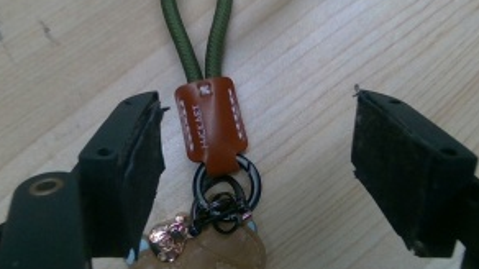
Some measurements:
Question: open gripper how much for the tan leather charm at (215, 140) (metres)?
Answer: About 0.024 m.

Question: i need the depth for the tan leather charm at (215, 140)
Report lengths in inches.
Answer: Approximately 5.6 in.

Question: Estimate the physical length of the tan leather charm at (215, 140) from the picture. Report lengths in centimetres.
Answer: around 3.9 cm

